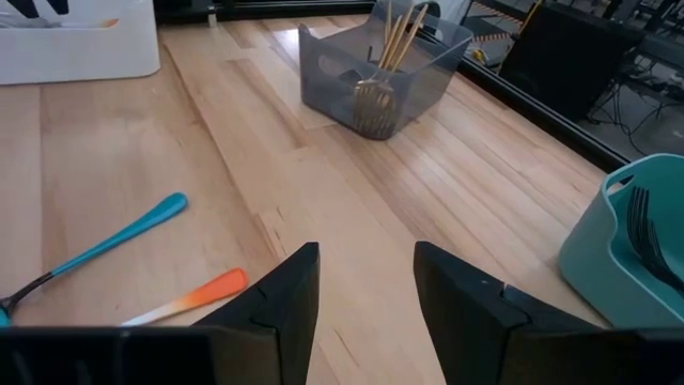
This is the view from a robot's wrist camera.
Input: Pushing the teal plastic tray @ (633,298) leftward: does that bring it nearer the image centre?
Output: Yes.
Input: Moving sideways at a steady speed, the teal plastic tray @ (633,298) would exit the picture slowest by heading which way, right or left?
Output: Left.
